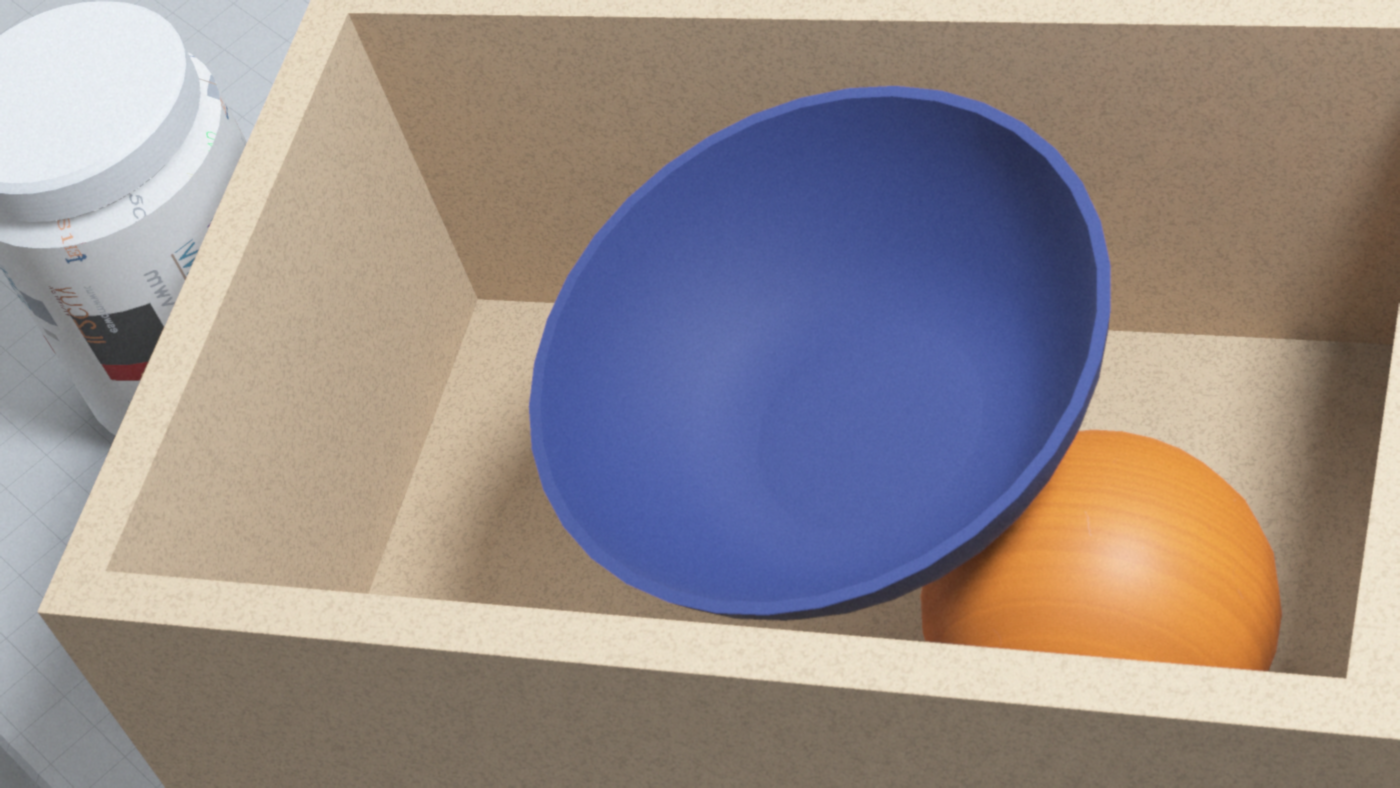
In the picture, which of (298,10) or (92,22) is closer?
(92,22)

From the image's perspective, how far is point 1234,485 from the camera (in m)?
0.74

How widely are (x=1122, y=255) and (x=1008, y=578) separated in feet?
0.46

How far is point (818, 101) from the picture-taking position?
0.69 meters

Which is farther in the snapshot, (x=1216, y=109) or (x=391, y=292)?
(x=391, y=292)

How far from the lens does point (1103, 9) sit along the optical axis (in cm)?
69.3

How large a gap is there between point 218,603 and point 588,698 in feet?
0.29

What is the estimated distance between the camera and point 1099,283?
0.63 m

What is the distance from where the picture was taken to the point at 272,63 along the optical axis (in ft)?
3.06

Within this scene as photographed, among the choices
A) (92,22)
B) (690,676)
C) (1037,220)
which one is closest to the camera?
(690,676)

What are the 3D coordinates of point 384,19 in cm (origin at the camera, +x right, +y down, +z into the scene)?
(-8.2, -9.7, 75.4)

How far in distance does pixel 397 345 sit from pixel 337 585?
70mm

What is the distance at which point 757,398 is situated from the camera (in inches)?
27.67

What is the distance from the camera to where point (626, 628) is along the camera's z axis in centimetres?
61.3

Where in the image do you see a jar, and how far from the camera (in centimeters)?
(106,184), 75.4 centimeters

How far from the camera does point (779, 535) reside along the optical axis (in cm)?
67.9

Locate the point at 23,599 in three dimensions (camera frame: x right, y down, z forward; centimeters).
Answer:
(-19.0, 5.8, 81.8)

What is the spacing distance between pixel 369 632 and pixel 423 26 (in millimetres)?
192
